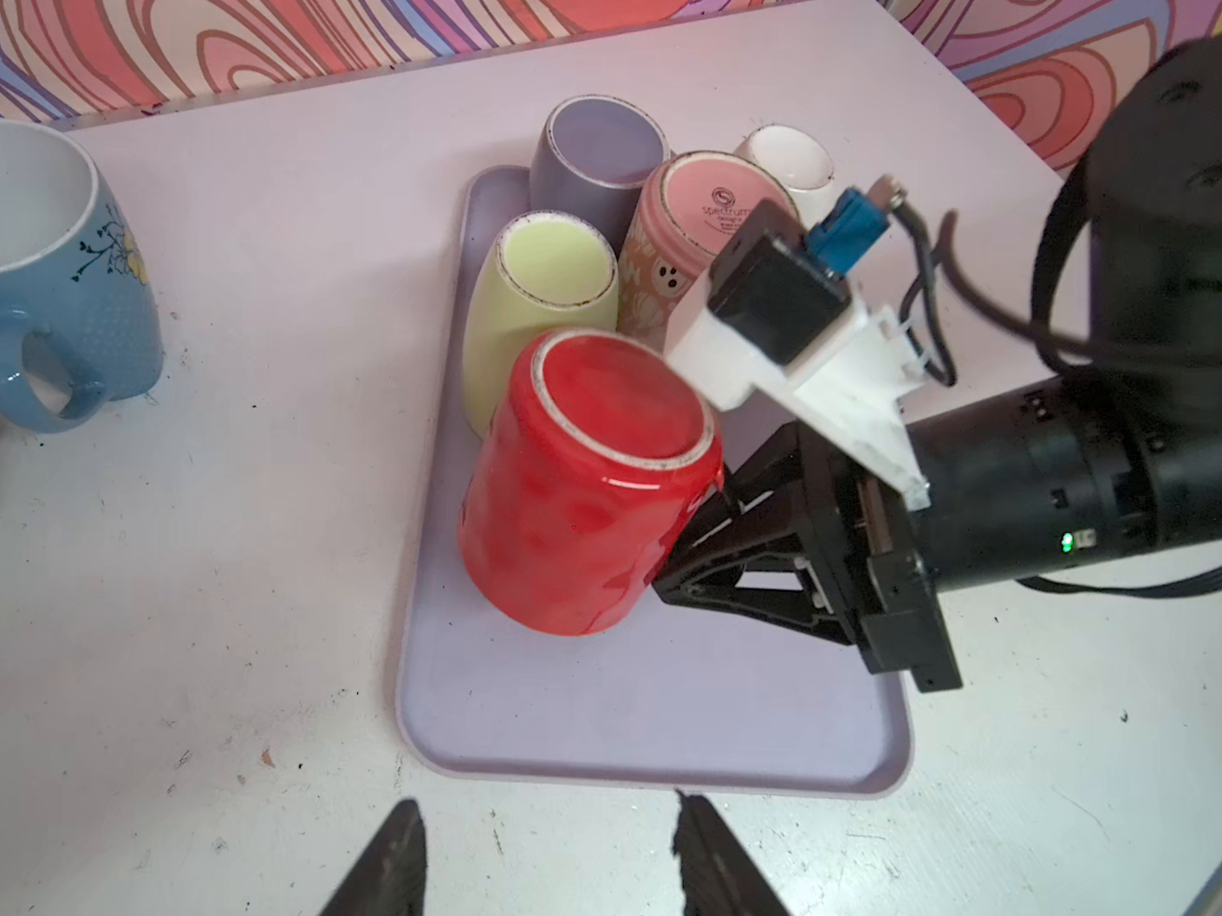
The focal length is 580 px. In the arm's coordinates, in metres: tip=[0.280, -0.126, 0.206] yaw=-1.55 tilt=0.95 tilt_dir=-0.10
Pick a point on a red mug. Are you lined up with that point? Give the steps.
Red mug: pixel (596, 475)
Going straight down, the gripper lands at: (476, 830)
Gap right in the image ≈ 0.023 m
Gap up in the image ≈ 0.092 m
Image right, in the arm's axes = (cos(yaw), sin(yaw)) = (cos(-1.55), sin(-1.55)) = (0.021, -1.000)
Image up, in the arm's axes = (-sin(yaw), cos(yaw)) = (1.000, 0.021)
Move = gap right × image right + gap up × image up = 0.023 × (0.021, -1.000) + 0.092 × (1.000, 0.021) = (0.092, -0.021) m
Goal = tip + move = (0.280, -0.126) + (0.092, -0.021) = (0.372, -0.147) m
Distance to move = √(0.092² + (-0.021)²) = 0.094 m
Lined up (within 0.02 m)? 0.094 ≥ 0.02, so no
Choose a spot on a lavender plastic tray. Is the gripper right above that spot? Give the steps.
Lavender plastic tray: pixel (695, 698)
Going straight down, the gripper lands at: (476, 830)
Gap right in the image ≈ 0.110 m
Gap up in the image ≈ 0.057 m
Image right, in the arm's axes = (cos(yaw), sin(yaw)) = (cos(-1.55), sin(-1.55)) = (0.021, -1.000)
Image up, in the arm's axes = (-sin(yaw), cos(yaw)) = (1.000, 0.021)
Move = gap right × image right + gap up × image up = 0.110 × (0.021, -1.000) + 0.057 × (1.000, 0.021) = (0.059, -0.109) m
Goal = tip + move = (0.280, -0.126) + (0.059, -0.109) = (0.339, -0.235) m
Distance to move = √(0.059² + (-0.109)²) = 0.124 m
Lined up (within 0.02 m)? 0.124 ≥ 0.02, so no
